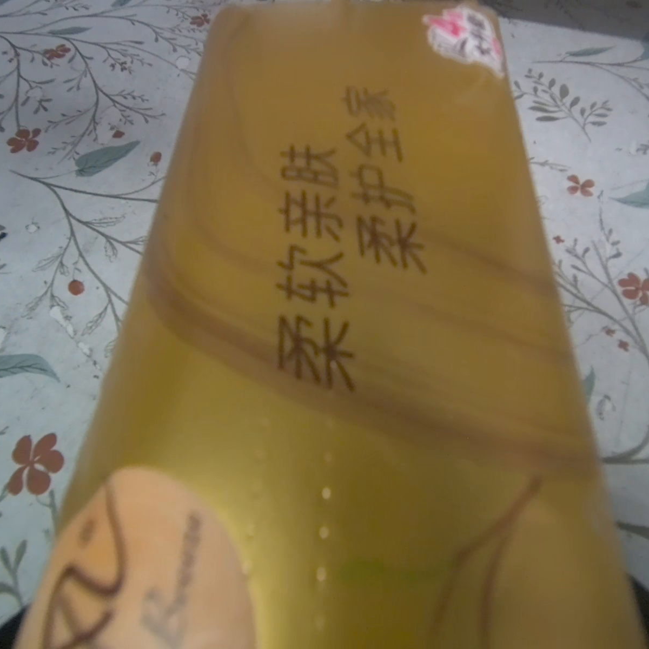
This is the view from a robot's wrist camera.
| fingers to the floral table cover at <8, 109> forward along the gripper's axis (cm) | 17 |
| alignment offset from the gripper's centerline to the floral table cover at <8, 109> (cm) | 19 left, 9 up |
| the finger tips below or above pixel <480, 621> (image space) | above |
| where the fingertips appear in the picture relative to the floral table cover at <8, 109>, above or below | below |
